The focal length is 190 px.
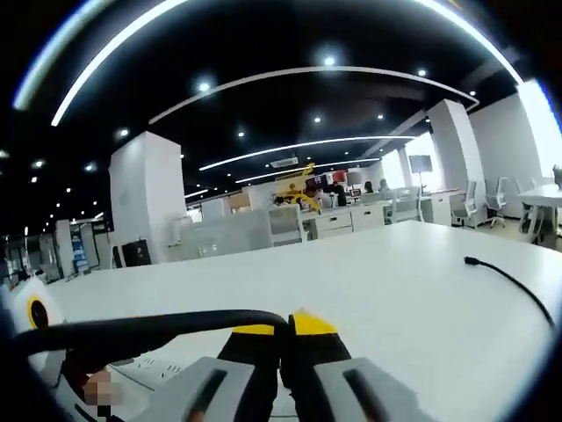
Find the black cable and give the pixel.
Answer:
(149, 329)

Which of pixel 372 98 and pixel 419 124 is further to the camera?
pixel 419 124

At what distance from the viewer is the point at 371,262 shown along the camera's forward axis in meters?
0.353

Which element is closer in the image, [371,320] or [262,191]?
[371,320]

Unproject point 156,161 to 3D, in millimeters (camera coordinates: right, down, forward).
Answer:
(-2025, -1001, 2346)

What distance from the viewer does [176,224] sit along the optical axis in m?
2.247

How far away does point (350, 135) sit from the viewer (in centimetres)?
476.2

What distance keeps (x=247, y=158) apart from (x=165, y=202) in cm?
301.2

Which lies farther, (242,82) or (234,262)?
(242,82)

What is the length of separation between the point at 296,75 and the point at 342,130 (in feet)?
8.704

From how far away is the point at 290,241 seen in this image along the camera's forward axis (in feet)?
6.729

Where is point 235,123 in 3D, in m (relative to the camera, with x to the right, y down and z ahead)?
(-0.997, -2.096, 3.391)

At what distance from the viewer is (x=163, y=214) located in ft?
8.117

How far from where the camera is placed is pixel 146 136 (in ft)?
6.678

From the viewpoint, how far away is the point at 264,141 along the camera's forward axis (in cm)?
456.4

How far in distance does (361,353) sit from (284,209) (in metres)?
1.908

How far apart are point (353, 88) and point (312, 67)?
4.058 ft

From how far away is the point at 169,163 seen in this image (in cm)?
270.2
